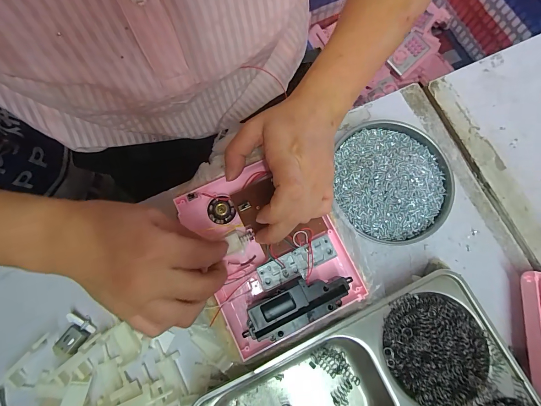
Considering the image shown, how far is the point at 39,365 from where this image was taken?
283 mm

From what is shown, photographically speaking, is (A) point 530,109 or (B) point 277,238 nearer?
(B) point 277,238

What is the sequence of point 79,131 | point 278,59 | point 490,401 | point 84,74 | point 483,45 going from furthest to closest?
point 483,45 > point 278,59 > point 79,131 > point 490,401 > point 84,74

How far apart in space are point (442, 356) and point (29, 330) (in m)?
0.399

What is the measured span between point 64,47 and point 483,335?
1.336 feet

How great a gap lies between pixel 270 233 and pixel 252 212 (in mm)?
48

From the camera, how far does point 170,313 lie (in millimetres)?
210

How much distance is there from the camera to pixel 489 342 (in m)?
0.263

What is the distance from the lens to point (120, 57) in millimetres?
205

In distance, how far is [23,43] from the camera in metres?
0.168

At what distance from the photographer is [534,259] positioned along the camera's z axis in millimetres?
313

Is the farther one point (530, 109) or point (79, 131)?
point (530, 109)

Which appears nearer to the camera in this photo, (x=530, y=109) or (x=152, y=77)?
(x=152, y=77)

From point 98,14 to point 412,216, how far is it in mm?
319

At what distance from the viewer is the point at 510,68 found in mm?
360

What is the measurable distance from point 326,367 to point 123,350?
20.1cm

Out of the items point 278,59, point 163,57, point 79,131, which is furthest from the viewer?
point 278,59

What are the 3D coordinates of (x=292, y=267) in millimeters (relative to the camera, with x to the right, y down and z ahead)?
(21, 62, 273)

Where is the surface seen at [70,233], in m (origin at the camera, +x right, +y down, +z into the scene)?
(-0.139, 0.022, 0.200)

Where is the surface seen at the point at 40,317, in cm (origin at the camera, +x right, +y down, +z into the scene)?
(-23.3, 11.6, 29.0)

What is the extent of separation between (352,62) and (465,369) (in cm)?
30.3

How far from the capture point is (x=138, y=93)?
0.225 meters

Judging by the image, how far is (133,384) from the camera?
0.277 meters
